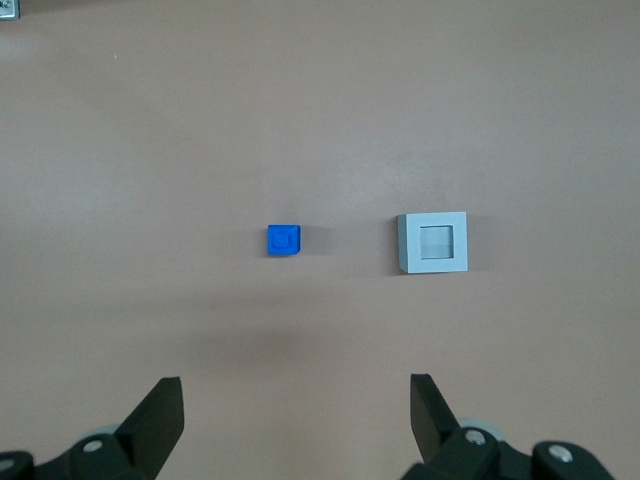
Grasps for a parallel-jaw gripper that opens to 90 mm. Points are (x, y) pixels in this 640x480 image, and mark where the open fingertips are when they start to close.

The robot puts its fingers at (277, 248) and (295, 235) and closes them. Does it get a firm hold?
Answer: No

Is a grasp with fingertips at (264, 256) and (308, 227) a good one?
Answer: Yes

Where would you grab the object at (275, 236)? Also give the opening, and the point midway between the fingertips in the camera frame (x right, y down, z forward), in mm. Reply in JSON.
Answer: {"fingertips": [[264, 239], [304, 239]], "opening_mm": 65, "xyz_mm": [-64, -1, 624]}

